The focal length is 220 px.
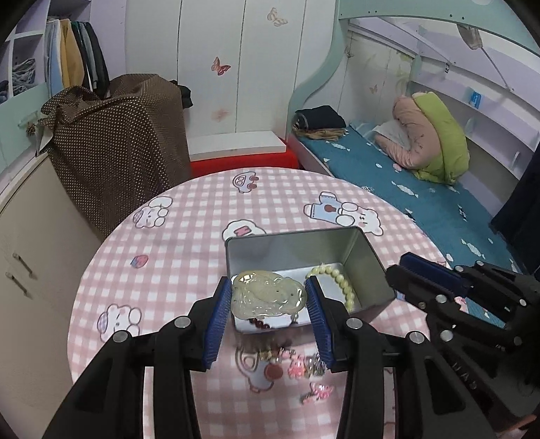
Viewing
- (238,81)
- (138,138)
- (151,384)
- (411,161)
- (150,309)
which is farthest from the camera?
(238,81)

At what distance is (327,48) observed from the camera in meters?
1.162

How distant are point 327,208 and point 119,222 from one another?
87.6 cm

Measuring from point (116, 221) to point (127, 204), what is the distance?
0.141 m

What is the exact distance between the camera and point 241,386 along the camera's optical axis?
0.506ft

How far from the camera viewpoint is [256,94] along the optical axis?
1319 millimetres

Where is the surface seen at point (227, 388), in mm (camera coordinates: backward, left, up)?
(-152, 39, -154)

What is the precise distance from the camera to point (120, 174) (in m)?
0.653

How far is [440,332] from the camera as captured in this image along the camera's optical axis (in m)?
0.071

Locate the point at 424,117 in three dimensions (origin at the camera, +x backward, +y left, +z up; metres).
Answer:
(-1.022, -0.996, 0.673)

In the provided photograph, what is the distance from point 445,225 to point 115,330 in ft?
4.017

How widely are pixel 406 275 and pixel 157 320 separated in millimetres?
237

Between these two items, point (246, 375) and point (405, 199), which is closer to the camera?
point (246, 375)

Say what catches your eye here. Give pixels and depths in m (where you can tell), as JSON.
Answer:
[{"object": "open metal tin", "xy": [373, 263], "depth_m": 0.200}, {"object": "pale green carved pendant", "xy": [268, 297], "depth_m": 0.118}, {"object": "hair clip", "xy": [317, 392], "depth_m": 0.150}, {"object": "pale green bead bracelet", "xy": [334, 282]}]

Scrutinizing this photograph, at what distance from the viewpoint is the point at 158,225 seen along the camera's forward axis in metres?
0.301

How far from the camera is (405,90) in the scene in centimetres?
146.6

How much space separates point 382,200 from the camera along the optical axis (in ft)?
1.276

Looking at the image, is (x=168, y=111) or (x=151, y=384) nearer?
(x=151, y=384)
